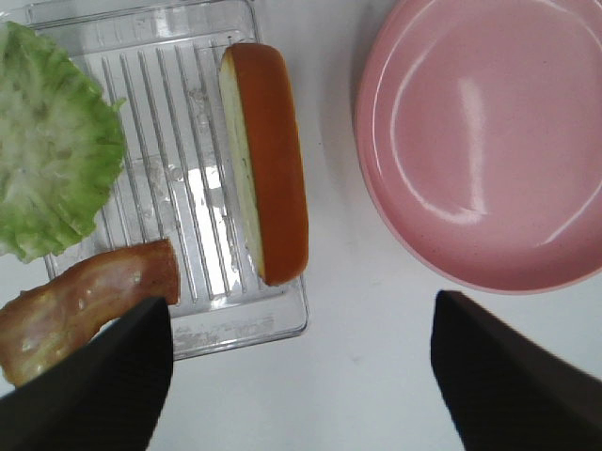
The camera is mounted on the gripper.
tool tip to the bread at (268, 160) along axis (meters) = 0.05
